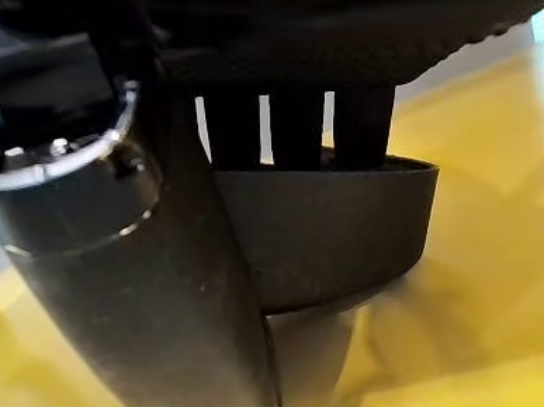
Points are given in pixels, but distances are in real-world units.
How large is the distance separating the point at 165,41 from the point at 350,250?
0.062 m

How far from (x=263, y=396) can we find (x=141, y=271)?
3.8 centimetres

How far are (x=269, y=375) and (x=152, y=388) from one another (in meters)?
0.023

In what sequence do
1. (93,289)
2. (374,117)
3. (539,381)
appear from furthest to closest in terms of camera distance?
1. (374,117)
2. (539,381)
3. (93,289)

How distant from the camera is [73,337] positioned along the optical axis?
66mm

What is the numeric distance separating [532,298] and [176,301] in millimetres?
91

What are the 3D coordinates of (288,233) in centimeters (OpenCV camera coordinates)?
(0.4, 0.7, 9.4)

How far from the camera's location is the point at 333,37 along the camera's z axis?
6.6 cm

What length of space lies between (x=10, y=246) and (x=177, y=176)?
25 millimetres

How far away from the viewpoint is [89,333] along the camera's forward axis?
0.064m

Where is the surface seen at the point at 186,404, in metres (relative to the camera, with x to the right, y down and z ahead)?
(-0.015, 0.036, 0.072)

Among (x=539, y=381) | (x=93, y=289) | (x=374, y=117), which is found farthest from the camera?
(x=374, y=117)

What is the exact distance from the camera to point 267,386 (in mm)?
79

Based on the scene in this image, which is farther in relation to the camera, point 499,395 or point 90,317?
point 499,395

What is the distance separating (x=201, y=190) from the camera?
0.213ft

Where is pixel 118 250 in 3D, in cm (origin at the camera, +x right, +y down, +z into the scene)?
(-2.1, 0.6, 5.7)

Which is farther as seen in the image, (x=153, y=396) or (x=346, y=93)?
(x=346, y=93)

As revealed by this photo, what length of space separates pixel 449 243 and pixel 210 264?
10.3 cm

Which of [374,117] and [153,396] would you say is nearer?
[153,396]

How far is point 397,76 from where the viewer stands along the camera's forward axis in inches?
3.34

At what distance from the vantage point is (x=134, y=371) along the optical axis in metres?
0.068

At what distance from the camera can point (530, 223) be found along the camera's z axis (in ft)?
0.440

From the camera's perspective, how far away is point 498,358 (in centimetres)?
9.4
